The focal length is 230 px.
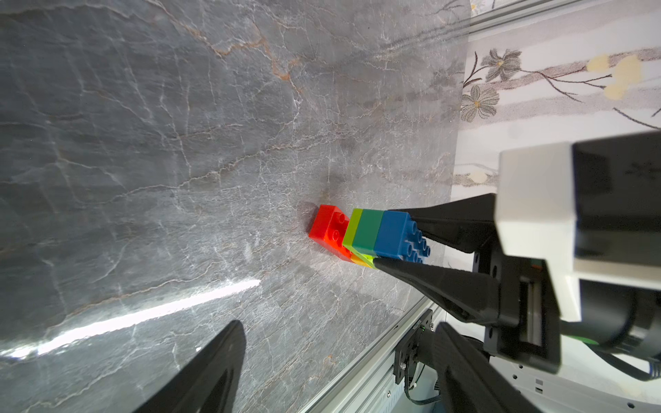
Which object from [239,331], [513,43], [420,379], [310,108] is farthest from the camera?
[513,43]

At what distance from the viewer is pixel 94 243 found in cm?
10.6

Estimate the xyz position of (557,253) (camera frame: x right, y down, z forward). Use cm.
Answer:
(8.9, 1.8, 9.2)

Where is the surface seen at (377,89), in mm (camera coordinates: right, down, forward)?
(52, -135, 288)

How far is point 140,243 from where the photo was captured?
4.70 inches

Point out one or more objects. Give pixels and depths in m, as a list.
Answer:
- long blue brick [393,233]: 0.174 m
- short dark-green brick [368,230]: 0.187 m
- long red brick [329,229]: 0.208 m

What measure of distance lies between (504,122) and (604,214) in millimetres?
769

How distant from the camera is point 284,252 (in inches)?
7.75

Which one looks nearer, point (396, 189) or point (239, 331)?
point (239, 331)

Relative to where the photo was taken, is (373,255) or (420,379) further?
(420,379)

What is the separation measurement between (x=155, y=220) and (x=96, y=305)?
0.141 feet

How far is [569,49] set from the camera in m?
0.594

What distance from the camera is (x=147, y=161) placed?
0.118 meters

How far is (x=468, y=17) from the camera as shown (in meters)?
0.616

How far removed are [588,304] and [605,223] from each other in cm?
8.7

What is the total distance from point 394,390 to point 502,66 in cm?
84.5

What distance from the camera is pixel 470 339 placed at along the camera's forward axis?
1.436 feet

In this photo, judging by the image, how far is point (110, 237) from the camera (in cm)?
11.0
